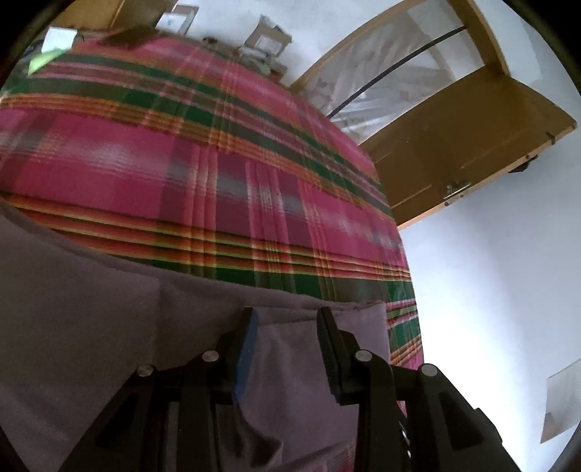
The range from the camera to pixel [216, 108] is 0.214 meters.
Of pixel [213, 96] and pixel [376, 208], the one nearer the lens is pixel [213, 96].
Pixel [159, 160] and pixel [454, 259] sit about 1.385 meters from each other.
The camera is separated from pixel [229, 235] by 0.170 meters.
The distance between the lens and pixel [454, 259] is 1.025 meters.
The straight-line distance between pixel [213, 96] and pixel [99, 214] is 0.208 meters.
